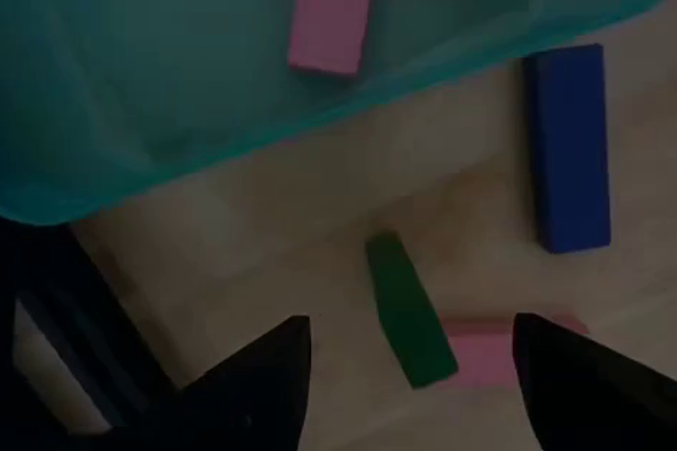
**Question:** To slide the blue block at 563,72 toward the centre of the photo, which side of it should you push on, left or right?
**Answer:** Right

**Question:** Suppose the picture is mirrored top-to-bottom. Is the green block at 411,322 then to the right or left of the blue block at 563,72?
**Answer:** Left

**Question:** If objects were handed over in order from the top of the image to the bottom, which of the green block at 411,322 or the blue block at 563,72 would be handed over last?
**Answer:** The green block

